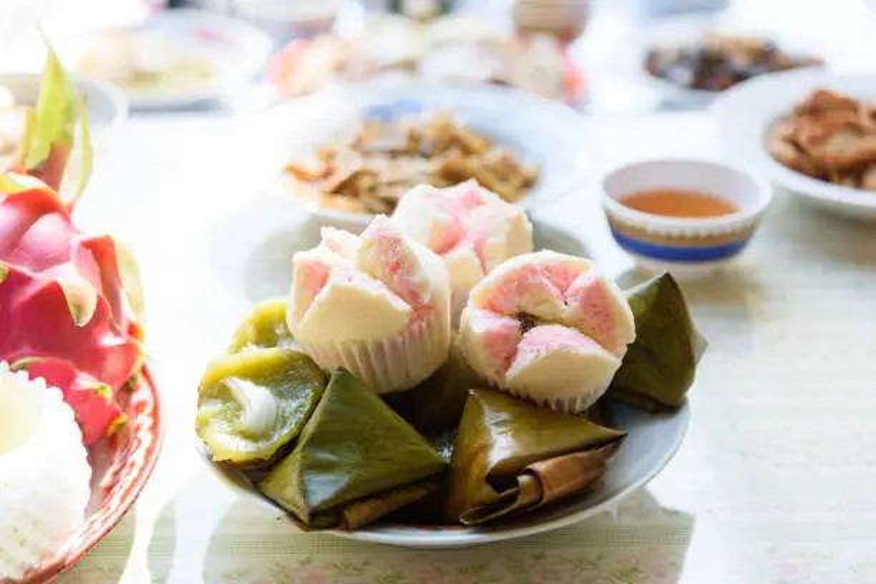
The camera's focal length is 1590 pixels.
[INFO] sensor-to-white bowl at 471,108 distance (cm): 100
[INFO] the surface at 487,361 camera range (cm): 63
[INFO] closer to viewer the white ceramic plate at 603,495 vs the plate of fried food at 420,146: white ceramic plate
